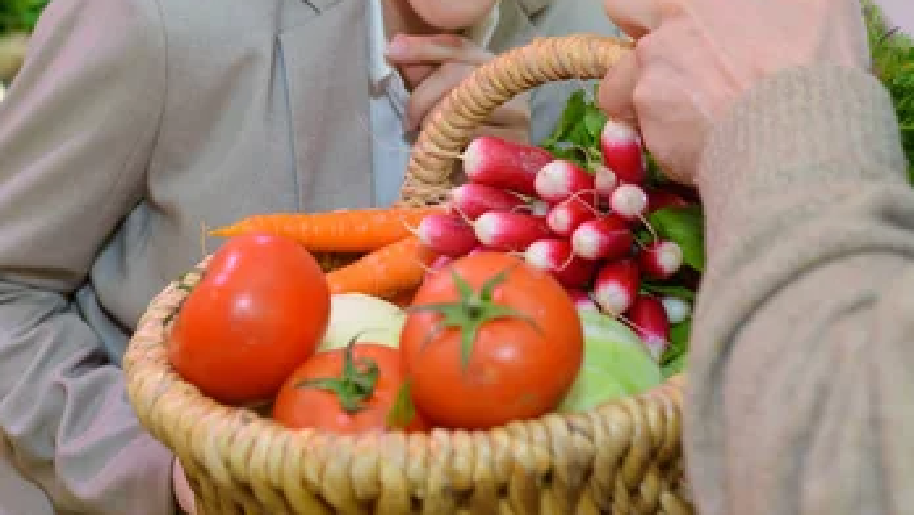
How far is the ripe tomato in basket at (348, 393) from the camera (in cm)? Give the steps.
Endpoints: (271, 414), (414, 408)
Real span ≈ 10.4 cm
Span in the image = √((414 - 271)² + (414 - 408)²) = 143 px
Focal length ≈ 1430 px
Distance = focal length × real span / span in the image = 1430 × 10.4 / 143 = 104.0 cm
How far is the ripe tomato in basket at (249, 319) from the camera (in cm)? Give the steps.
Endpoints: (299, 244), (206, 395)
Real span ≈ 13.4 cm
Span in the image = √((299 - 206)² + (395 - 244)²) = 177 px
Distance = focal length × real span / span in the image = 1430 × 13.4 / 177 = 108.3 cm
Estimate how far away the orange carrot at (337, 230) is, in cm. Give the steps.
Endpoints: (211, 236), (421, 222)
Real span ≈ 21.1 cm
Span in the image = √((421 - 211)² + (236 - 222)²) = 210 px
Distance = focal length × real span / span in the image = 1430 × 21.1 / 210 = 143.7 cm
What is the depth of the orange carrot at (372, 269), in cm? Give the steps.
Endpoints: (331, 294), (429, 253)
Real span ≈ 10.1 cm
Span in the image = √((429 - 331)² + (294 - 253)²) = 106 px
Distance = focal length × real span / span in the image = 1430 × 10.1 / 106 = 136.3 cm
